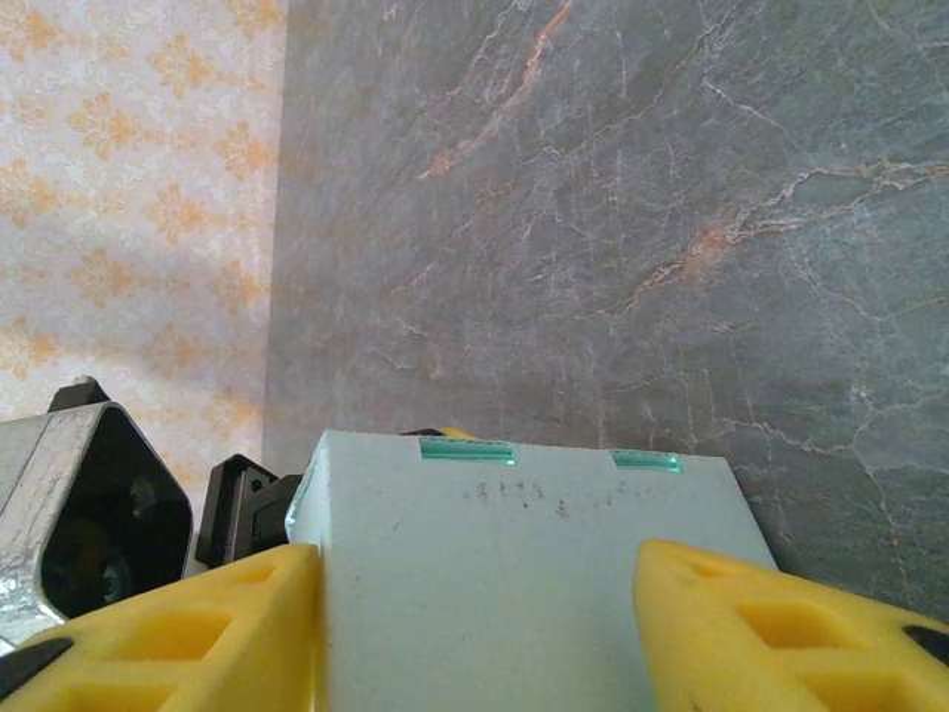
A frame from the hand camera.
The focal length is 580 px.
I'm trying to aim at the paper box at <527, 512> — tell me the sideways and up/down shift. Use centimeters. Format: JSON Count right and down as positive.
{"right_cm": 0.8, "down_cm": -0.3}

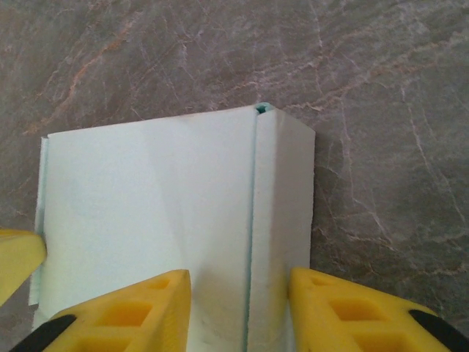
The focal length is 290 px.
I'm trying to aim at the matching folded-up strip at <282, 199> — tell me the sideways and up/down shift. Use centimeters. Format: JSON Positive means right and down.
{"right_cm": 1.5, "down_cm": -2.3}

